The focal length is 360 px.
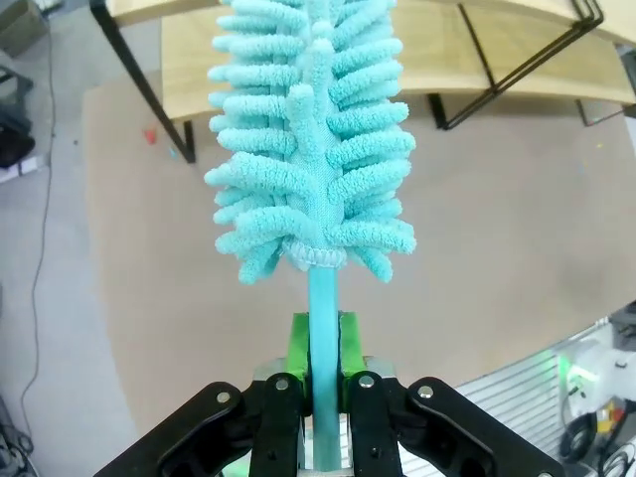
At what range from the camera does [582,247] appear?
1.981 feet

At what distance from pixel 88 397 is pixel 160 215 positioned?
1137 mm

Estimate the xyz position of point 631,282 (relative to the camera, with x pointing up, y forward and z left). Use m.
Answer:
(-0.092, 0.629, -0.747)

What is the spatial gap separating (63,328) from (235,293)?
1111mm

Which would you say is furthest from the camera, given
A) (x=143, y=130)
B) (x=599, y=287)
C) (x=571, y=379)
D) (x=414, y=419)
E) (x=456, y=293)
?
(x=571, y=379)

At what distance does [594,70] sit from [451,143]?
1.034 feet

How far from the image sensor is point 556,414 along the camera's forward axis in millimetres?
735

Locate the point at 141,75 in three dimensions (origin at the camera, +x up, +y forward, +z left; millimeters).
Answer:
(132, 238, 139)

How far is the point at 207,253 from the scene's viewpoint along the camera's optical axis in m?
0.501

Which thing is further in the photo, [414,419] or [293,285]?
[293,285]

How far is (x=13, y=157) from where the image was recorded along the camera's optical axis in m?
1.118

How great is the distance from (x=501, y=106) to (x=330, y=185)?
0.625 metres

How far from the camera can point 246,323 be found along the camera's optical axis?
506mm

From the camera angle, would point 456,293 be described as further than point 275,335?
Yes

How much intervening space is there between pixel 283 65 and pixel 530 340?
0.660 meters

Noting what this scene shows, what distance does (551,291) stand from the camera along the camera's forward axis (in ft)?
1.923

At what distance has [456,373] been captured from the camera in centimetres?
55.1

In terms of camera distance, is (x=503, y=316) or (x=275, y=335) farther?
(x=503, y=316)

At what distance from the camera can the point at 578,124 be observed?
61.8 centimetres

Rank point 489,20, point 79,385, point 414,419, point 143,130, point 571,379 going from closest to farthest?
point 414,419, point 489,20, point 143,130, point 571,379, point 79,385

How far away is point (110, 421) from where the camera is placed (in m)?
1.144

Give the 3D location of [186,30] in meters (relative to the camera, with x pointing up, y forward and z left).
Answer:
(0.249, 0.350, 0.155)

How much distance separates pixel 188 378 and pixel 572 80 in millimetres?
755
